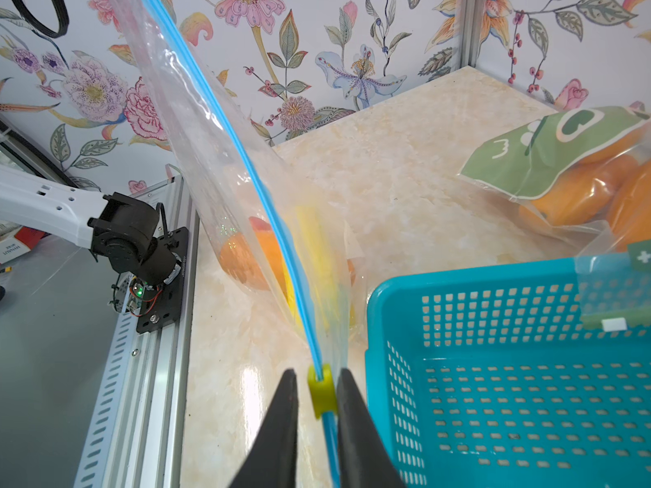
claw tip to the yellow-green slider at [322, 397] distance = 11 millimetres
